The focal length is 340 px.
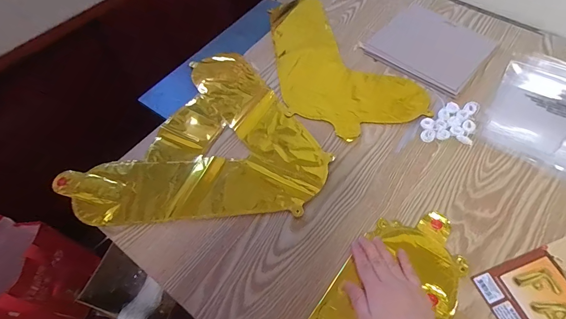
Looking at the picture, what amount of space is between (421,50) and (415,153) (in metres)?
0.246

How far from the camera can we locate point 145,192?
0.502 meters

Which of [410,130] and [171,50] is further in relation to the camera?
[171,50]

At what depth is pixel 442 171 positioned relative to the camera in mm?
518

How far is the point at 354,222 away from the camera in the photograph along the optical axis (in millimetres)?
479

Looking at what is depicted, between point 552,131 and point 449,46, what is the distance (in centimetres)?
23.6

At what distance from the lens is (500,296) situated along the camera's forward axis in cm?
41.9

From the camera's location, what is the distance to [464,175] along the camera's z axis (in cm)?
51.3

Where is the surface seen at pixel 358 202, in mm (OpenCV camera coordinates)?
(111, 63, 496)

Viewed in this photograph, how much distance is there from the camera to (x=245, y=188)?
20.22 inches

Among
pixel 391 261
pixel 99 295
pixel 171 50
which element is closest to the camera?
pixel 391 261

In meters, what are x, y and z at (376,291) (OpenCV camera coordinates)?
(0.112, 0.157, 0.402)

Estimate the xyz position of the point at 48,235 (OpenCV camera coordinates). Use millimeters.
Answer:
(-688, 222, 985)

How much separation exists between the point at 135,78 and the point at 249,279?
788 millimetres

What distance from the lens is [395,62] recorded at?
2.126 feet

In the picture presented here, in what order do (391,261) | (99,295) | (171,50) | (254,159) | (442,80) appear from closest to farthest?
(391,261) < (254,159) < (442,80) < (99,295) < (171,50)

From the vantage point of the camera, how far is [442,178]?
51.1cm

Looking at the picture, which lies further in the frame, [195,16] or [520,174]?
[195,16]

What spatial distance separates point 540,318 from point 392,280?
0.182 meters

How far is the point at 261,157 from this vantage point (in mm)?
542

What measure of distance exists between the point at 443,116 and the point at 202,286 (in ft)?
1.509

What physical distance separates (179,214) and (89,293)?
24.84 inches
